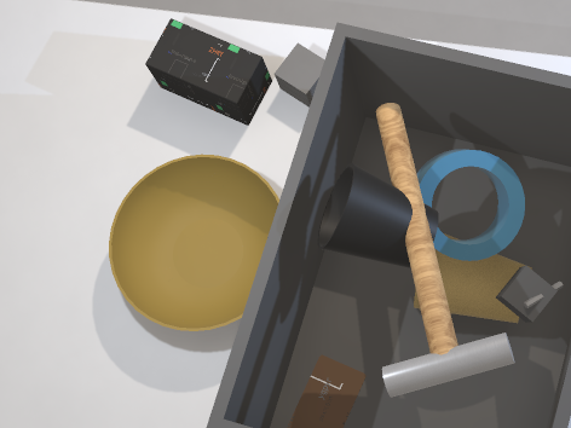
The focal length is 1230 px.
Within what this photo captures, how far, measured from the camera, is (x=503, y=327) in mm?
1283

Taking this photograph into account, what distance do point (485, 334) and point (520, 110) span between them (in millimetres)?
242

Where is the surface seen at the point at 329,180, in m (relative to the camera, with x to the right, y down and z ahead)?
(0.046, -0.034, 1.266)

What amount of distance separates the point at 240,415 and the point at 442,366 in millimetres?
212

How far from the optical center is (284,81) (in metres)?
1.357

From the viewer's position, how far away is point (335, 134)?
4.058ft

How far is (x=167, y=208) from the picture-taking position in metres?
1.365

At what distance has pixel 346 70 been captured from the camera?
1.210 metres

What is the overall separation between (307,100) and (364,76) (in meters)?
0.128

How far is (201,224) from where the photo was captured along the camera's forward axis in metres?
1.364

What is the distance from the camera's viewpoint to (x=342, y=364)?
1.297 m

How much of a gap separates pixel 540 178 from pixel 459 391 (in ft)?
0.812

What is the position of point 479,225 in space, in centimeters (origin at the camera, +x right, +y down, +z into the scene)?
(20.9, 1.2, 131.7)

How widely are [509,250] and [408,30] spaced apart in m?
1.083

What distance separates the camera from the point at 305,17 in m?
2.356

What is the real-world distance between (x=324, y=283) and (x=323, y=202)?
0.106 metres

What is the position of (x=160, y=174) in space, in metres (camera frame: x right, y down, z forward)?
(-0.136, -0.043, 1.344)

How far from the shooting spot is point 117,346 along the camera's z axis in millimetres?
1344
